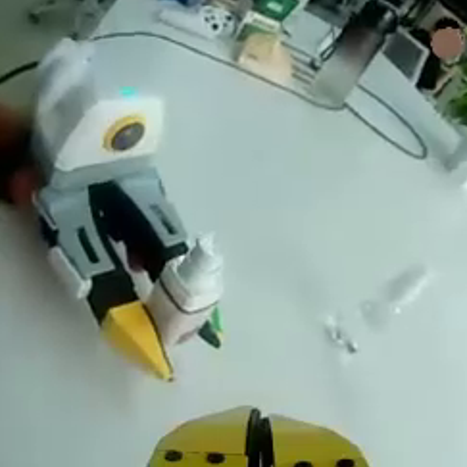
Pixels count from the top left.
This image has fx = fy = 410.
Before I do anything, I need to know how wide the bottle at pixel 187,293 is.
1.2 inches
